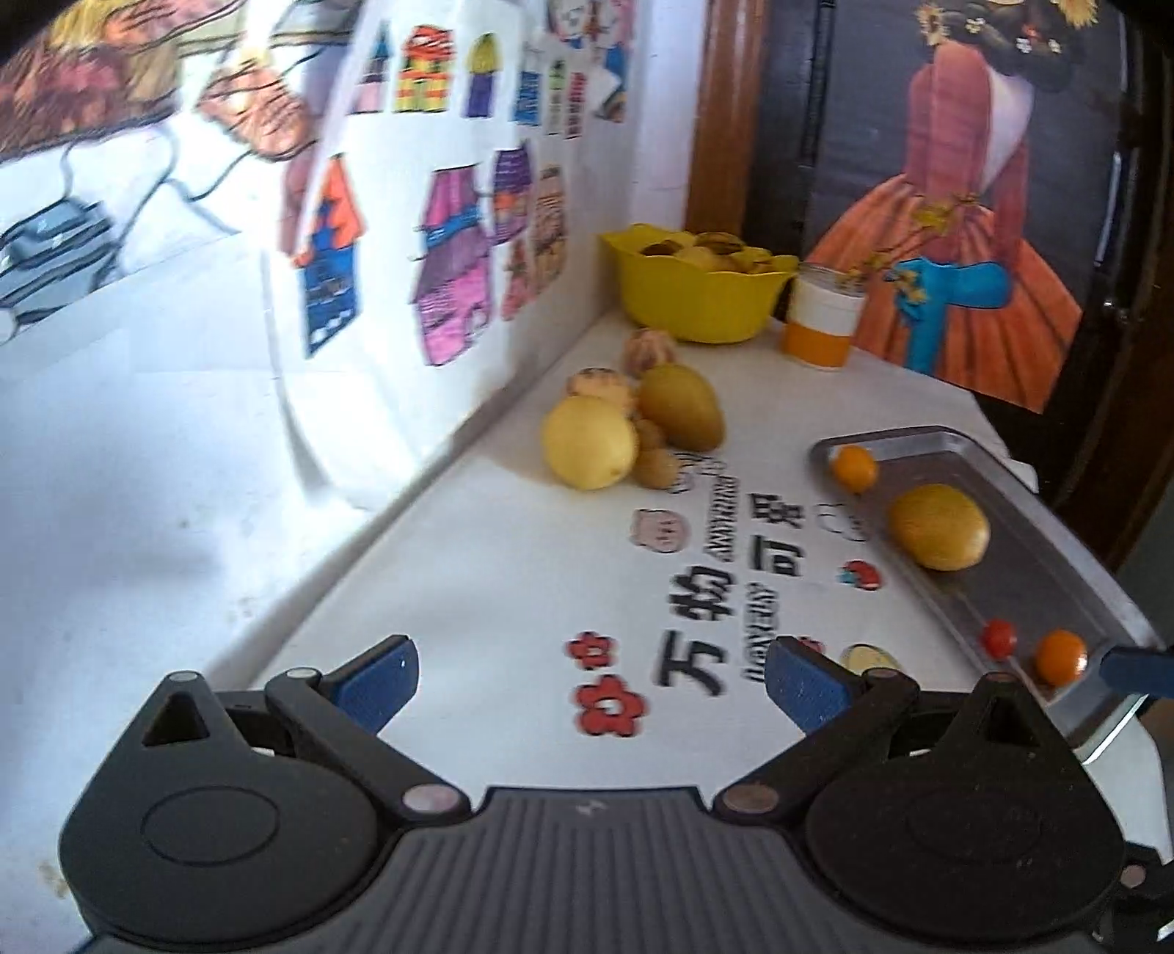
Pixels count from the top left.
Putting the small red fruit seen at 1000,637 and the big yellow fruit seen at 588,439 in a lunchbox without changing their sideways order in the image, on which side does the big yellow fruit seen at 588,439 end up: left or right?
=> left
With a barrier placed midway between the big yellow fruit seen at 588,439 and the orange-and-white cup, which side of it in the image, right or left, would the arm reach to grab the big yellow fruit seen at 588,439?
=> left
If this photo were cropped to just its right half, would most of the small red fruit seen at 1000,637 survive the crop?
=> yes
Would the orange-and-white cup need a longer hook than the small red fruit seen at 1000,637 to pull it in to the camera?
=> yes
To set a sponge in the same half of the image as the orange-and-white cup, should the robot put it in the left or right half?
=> right
